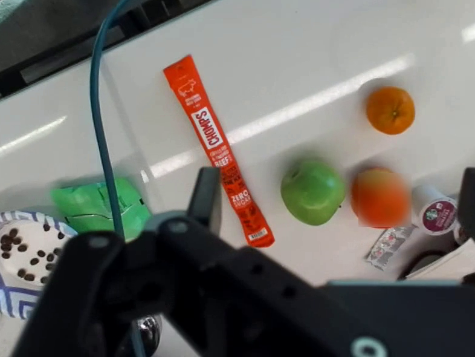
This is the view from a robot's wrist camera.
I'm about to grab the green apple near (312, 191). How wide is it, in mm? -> Probably around 71 millimetres.
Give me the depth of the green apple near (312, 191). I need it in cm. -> Close to 48.0 centimetres.
